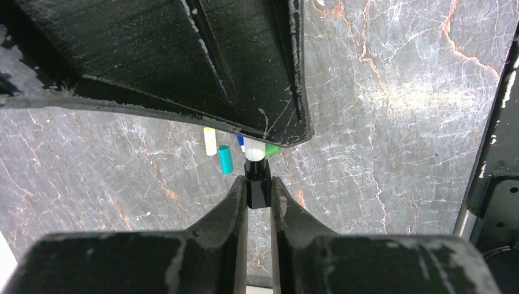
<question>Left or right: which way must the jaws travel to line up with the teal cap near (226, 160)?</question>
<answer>Left</answer>
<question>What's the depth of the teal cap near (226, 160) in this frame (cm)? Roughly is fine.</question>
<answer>30 cm</answer>
